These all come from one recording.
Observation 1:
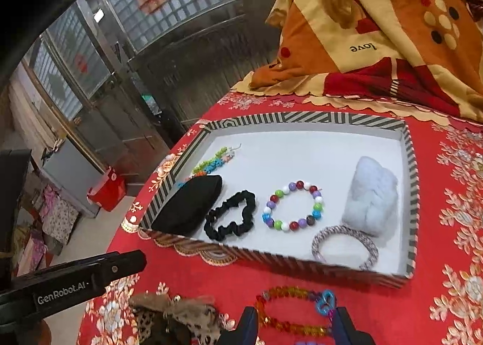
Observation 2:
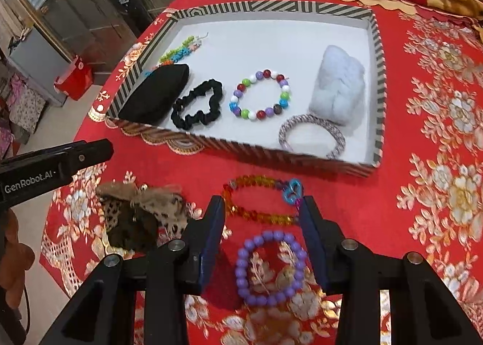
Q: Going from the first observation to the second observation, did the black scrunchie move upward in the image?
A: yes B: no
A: A
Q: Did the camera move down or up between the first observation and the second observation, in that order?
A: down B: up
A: A
